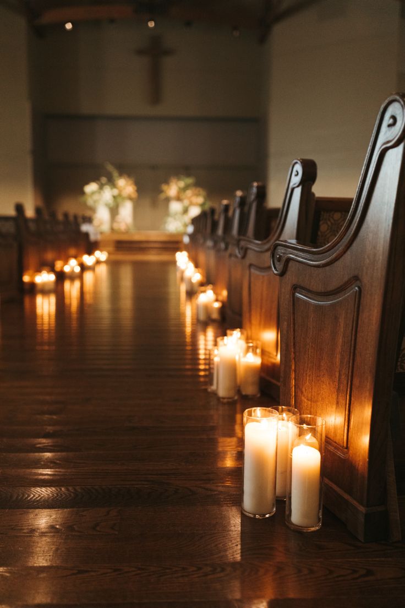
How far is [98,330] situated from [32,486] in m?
2.95

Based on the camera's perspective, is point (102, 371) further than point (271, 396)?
Yes

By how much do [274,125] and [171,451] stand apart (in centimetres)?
1401

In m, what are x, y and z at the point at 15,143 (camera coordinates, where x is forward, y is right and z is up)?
(15.36, -4.76, 4.08)

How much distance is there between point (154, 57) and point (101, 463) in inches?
624

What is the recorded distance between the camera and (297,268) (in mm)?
1947

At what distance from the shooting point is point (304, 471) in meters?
1.57

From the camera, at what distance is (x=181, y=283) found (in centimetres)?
835

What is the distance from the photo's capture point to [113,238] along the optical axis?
49.4 ft

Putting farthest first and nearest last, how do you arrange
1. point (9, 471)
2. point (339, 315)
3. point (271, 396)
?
1. point (271, 396)
2. point (9, 471)
3. point (339, 315)

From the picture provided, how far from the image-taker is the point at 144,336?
454cm

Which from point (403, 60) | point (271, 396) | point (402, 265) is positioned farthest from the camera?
point (403, 60)

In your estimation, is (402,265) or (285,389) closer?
(402,265)

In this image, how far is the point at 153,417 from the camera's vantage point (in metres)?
2.61

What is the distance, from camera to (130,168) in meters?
17.4

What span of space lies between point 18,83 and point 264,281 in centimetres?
1415

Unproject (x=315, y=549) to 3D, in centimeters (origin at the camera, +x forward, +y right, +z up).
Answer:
(151, 28, -62)

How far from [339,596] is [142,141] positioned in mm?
16823

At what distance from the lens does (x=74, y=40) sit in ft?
53.9

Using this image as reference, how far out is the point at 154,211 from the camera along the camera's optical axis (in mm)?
17516

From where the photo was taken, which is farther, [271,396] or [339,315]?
[271,396]

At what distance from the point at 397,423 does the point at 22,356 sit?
2798mm

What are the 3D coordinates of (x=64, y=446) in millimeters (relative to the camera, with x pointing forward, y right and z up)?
(2244, -513, -529)
